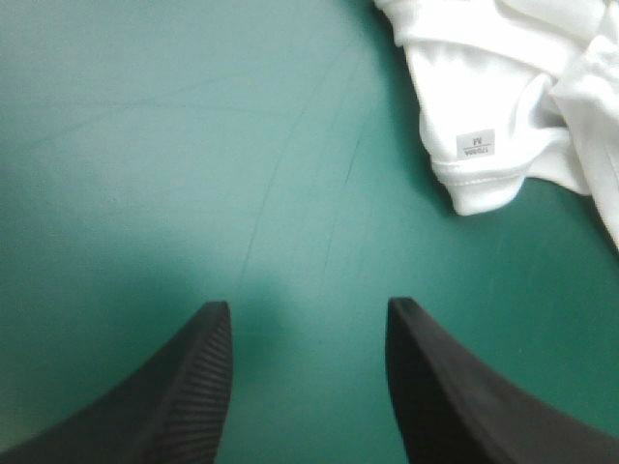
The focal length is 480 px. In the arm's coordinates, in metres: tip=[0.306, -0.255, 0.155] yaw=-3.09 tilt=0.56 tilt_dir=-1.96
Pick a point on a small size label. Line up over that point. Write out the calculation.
Small size label: pixel (474, 149)
Where the gripper would land: (257, 310)
Error right in the image: about 0.100 m
Error up in the image: about 0.070 m
Image right, in the arm's axes = (cos(yaw), sin(yaw)) = (cos(-3.09), sin(-3.09)) = (-0.999, -0.052)
Image up, in the arm's axes = (-sin(yaw), cos(yaw)) = (0.052, -0.999)
Move = error right * image right + error up * image up = 0.100 * (-0.999, -0.052) + 0.070 * (0.052, -0.999) = (-0.096, -0.075) m
Target = tip + move = (0.306, -0.255) + (-0.096, -0.075) = (0.210, -0.330) m
Length of the move = sqrt((-0.096)^2 + (-0.075)^2) = 0.122 m
Lined up already (within 0.02 m)? 0.122 >= 0.02, so no
